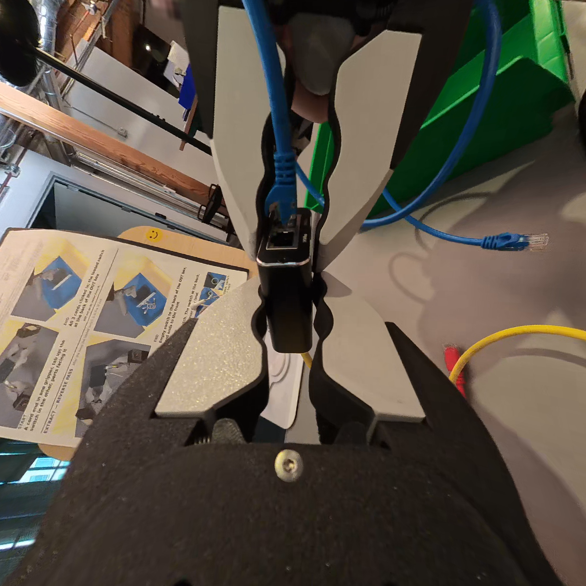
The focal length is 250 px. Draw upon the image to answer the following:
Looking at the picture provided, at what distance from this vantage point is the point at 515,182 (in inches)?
10.04

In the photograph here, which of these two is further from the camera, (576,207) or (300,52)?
(576,207)

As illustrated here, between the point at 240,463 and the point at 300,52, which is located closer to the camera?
the point at 240,463

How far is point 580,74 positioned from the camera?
237 mm

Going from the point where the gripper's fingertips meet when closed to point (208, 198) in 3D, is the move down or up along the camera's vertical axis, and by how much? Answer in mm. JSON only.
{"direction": "up", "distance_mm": 1086}

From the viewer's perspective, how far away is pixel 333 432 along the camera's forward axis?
0.35 metres

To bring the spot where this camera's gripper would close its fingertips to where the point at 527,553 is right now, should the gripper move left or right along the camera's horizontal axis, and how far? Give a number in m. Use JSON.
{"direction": "right", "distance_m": 0.042}

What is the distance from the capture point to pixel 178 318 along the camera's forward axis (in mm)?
379

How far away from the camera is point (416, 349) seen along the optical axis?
0.08 metres

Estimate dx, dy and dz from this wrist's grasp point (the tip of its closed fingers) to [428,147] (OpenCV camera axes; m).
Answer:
(0.149, -0.151, 0.125)

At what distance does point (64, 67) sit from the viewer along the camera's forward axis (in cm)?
136.8

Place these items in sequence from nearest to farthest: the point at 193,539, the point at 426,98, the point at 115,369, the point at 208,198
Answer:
the point at 193,539, the point at 426,98, the point at 115,369, the point at 208,198

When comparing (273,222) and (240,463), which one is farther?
(273,222)

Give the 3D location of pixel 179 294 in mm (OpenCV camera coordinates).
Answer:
(-180, 3, 388)

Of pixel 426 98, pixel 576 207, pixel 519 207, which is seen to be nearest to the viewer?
pixel 426 98

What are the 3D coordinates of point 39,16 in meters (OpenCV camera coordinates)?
(-2.786, -3.037, 2.699)

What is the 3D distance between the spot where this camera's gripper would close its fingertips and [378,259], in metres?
0.27

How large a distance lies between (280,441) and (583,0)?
63.0 centimetres

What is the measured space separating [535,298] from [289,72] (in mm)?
261

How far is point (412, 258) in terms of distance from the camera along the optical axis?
32.9 cm

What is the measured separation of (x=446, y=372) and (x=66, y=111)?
605.3 centimetres

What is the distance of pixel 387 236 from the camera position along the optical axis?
1.238ft

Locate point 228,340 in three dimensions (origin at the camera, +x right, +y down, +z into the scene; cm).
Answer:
(-2.2, 1.6, 8.4)

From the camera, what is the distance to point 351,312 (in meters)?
0.10

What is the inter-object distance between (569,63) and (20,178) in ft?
15.34

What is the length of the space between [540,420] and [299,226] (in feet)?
0.80

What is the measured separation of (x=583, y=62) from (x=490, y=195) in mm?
135
